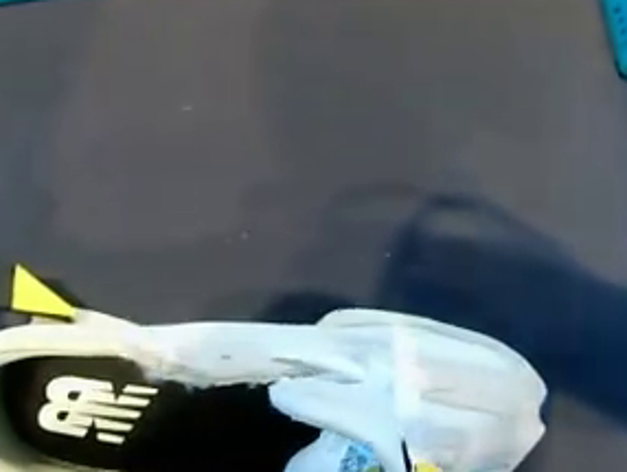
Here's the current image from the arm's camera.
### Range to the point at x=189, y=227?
251 millimetres.

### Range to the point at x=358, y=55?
286 millimetres.

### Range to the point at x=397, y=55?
289 millimetres.

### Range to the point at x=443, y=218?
266 millimetres.

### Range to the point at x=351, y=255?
256 millimetres.

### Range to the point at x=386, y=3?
299 millimetres.

